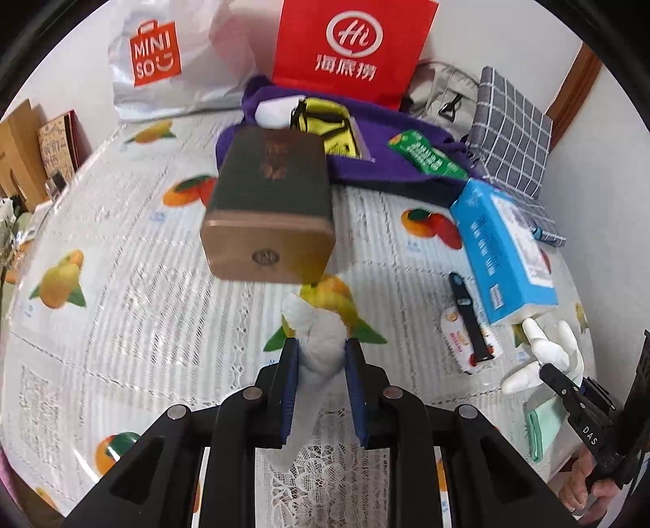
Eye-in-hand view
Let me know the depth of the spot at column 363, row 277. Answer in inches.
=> 8.0 inches
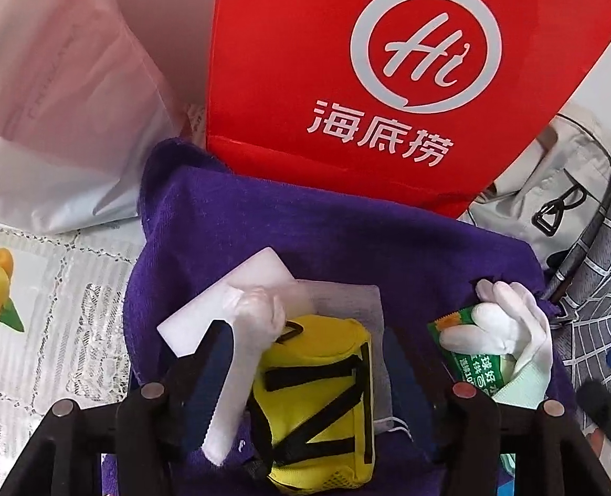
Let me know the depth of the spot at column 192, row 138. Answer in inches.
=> 8.4 inches
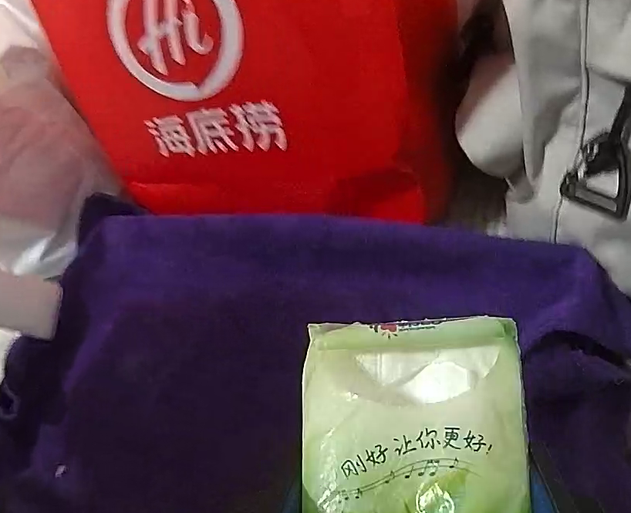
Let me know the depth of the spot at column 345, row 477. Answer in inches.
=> 3.6 inches
